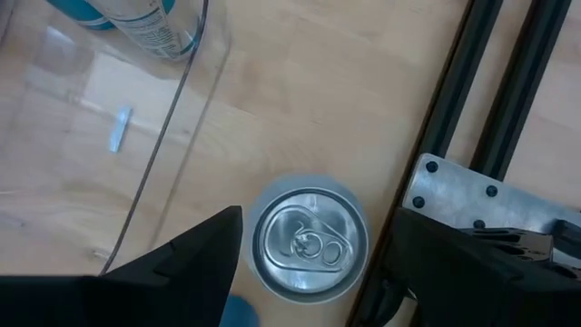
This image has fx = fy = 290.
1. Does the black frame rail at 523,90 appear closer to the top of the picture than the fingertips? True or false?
True.
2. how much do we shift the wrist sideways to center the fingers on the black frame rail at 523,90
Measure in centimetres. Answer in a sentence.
The lateral move that lines the hand up with the black frame rail at 523,90 is 18.9 centimetres to the right.
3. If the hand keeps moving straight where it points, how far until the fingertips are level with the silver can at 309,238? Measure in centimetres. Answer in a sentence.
Counting only the direction the gripper points, the silver can at 309,238 is ahead of the jaw tips by 2.0 centimetres.
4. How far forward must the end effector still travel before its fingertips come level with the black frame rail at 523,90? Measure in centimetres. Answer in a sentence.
For the fingertips to be even with the black frame rail at 523,90, the arm must advance 16.3 centimetres.
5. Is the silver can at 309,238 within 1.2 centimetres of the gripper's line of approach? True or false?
False
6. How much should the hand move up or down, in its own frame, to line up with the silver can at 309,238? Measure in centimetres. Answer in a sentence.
The up/down move of the end effector in its own frame that lines it up with the silver can at 309,238 is 2.4 centimetres down.
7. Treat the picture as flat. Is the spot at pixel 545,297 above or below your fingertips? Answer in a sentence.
In the picture, the spot at pixel 545,297 is below the fingertips.
